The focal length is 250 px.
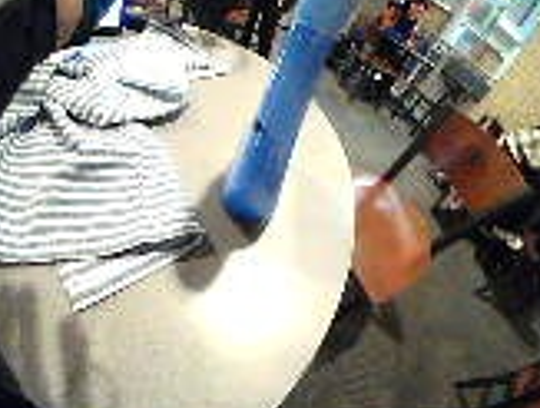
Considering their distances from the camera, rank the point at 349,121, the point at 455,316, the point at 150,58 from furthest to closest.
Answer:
the point at 349,121 > the point at 455,316 > the point at 150,58

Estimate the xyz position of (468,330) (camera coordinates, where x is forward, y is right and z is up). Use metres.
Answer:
(0.964, 1.014, -0.692)

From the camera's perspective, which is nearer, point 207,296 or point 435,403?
point 207,296

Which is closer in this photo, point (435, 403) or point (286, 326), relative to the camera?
point (286, 326)

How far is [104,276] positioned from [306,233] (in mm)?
172

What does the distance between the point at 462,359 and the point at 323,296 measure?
1.262 metres

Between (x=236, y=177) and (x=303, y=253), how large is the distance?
8.9 cm

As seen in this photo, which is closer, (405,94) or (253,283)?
(253,283)

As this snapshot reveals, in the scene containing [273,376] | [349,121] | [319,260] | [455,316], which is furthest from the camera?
[349,121]

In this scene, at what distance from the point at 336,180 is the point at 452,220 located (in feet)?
5.925

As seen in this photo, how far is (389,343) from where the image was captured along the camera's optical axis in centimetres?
85.3

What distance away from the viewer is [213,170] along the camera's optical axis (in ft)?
0.825

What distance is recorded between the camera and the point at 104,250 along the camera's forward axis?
0.538 ft

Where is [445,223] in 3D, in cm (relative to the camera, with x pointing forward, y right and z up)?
(154.5, 127.6, -15.7)

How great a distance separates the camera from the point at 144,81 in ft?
0.920

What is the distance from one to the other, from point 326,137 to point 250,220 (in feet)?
0.678

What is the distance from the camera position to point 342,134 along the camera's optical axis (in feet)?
5.890

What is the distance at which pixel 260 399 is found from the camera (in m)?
0.137

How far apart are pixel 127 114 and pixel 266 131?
17.1 cm

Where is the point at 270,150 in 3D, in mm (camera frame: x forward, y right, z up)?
(174, -1, 37)

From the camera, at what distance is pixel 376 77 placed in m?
2.533

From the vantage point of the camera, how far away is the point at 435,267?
120.9 cm

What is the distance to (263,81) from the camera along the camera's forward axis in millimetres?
414
